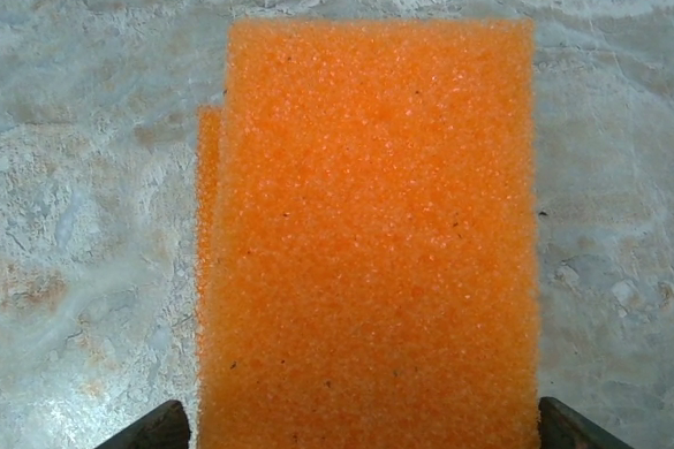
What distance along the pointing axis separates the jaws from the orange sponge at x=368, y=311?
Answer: Close to 0.7cm.
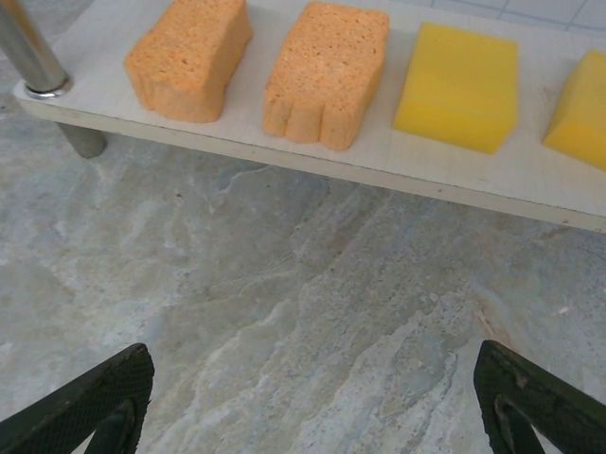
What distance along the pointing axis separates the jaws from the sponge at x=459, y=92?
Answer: Close to 17.5cm.
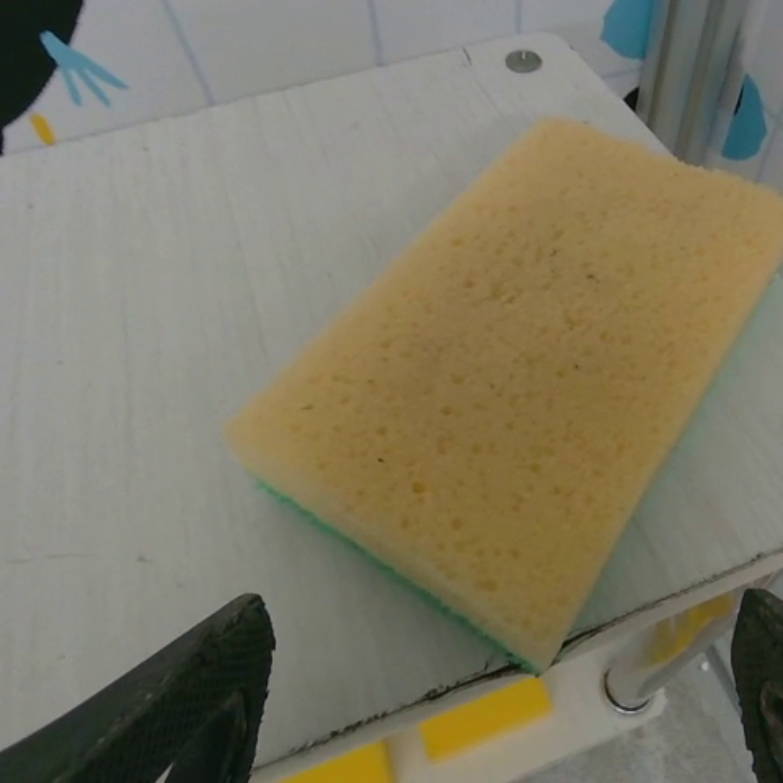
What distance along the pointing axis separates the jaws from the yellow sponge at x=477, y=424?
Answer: Close to 3.0cm.
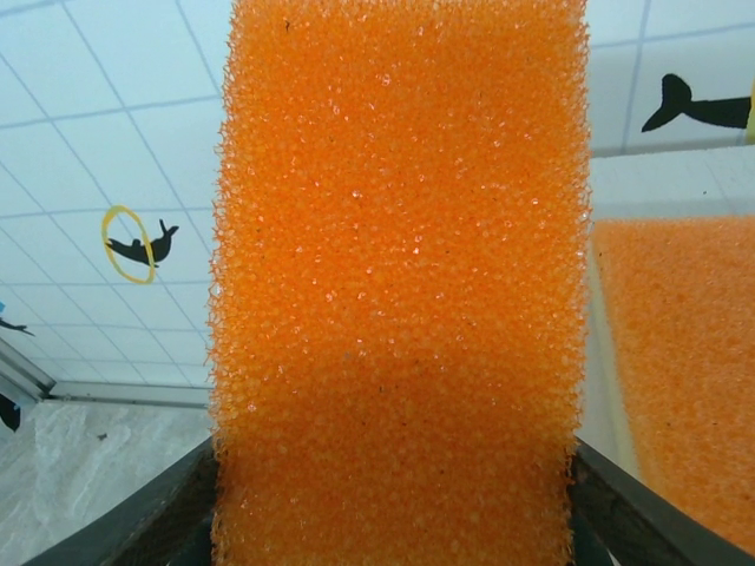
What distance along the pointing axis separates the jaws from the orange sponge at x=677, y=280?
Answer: Close to 5.3cm.
